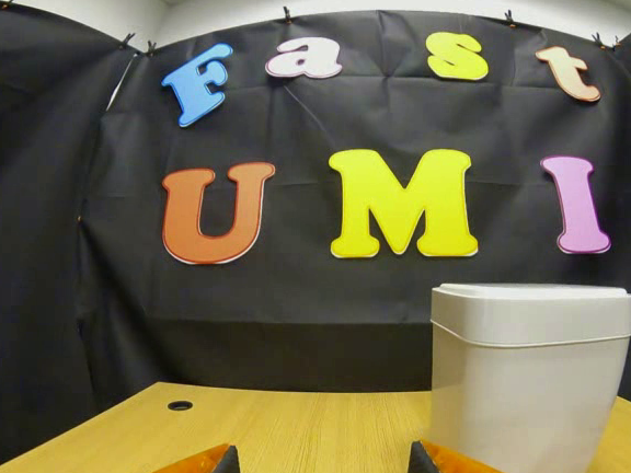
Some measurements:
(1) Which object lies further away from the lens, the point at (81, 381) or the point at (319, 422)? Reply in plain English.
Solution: Of the point at (81, 381) and the point at (319, 422), the camera is farther from the point at (81, 381).
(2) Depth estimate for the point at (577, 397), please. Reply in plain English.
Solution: The point at (577, 397) is at a depth of 222 millimeters.
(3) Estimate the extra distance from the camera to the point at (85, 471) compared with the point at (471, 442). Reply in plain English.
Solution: The camera's distance to the point at (85, 471) is greater than its distance to the point at (471, 442) by 57 millimeters.
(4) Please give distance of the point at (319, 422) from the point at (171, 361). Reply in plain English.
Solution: distance from the point at (319, 422) to the point at (171, 361) is roughly 436 millimeters
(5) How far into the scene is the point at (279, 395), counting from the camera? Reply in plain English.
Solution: The point at (279, 395) appears at a camera distance of 689 millimeters.
